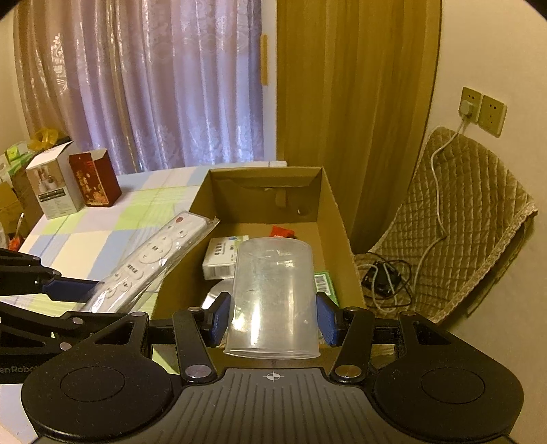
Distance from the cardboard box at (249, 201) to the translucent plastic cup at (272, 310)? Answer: 38.5 centimetres
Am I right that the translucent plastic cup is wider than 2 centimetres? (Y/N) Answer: Y
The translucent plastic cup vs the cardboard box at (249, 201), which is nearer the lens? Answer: the translucent plastic cup
